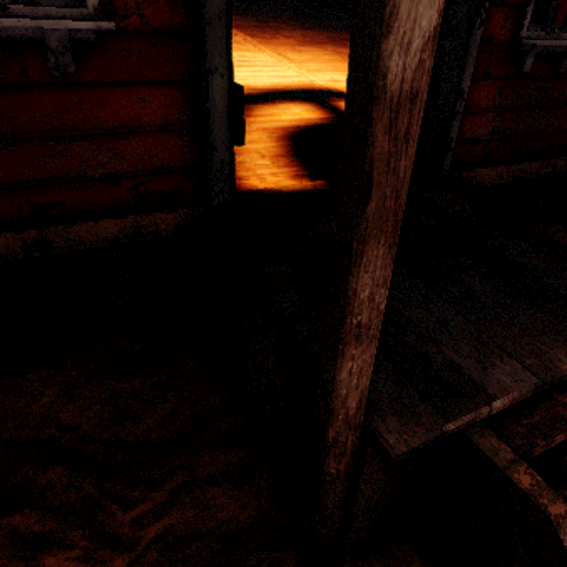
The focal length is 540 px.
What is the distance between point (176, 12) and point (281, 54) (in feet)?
13.7

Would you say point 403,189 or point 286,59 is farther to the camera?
point 286,59

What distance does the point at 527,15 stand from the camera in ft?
11.7

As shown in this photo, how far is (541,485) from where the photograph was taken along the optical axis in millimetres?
1726

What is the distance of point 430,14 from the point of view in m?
1.12

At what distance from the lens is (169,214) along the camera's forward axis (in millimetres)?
3086

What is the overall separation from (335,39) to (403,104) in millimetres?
7126

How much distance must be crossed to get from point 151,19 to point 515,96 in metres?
2.60

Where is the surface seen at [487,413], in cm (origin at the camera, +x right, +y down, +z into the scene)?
(81, 52, 197)

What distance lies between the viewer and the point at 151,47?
2765 mm

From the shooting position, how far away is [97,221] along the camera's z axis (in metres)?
2.93

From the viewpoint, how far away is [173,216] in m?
3.10

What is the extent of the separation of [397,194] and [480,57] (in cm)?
282

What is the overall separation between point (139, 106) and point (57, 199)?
0.60m

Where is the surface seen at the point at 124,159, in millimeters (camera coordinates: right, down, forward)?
(-747, -577, 2948)

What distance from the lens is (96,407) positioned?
3127 mm

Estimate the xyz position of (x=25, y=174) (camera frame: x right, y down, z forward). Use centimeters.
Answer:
(-114, -46, 279)

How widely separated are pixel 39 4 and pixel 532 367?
8.18ft

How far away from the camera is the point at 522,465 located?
5.91ft
